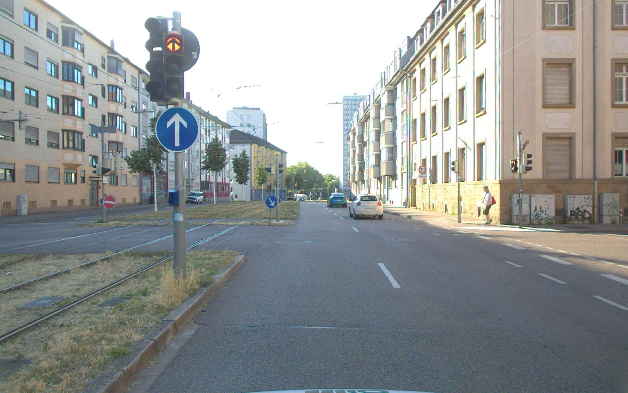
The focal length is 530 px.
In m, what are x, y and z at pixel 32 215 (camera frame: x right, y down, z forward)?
(-21.55, 1.57, 39.78)

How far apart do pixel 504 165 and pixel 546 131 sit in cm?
252

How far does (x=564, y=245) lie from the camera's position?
15325mm

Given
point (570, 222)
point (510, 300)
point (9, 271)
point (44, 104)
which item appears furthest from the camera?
point (44, 104)

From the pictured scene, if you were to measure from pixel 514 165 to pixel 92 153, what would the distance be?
134ft

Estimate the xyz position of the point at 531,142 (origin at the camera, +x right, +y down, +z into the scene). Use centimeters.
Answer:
(1012, -228, 2516)

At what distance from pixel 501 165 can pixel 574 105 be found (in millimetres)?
4405

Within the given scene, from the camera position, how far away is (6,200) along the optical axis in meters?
36.4

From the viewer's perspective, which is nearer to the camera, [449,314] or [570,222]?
[449,314]

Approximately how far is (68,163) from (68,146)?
55.9 inches

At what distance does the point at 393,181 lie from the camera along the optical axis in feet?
182

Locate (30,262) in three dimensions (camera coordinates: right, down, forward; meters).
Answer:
(-6.16, 1.40, 11.28)

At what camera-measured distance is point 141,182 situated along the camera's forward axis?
64.7 m

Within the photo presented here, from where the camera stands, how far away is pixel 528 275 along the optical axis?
32.6ft

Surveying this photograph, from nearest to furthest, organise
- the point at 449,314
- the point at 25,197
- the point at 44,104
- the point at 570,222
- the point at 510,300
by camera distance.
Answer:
the point at 449,314 → the point at 510,300 → the point at 570,222 → the point at 25,197 → the point at 44,104

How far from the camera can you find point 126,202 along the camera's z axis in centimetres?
5951

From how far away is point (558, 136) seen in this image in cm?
2534

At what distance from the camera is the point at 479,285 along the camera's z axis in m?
9.06

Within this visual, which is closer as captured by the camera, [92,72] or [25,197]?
[25,197]

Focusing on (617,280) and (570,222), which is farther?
(570,222)

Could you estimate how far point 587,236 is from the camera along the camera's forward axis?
17932mm

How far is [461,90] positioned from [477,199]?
715 cm

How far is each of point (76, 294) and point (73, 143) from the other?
4195 cm
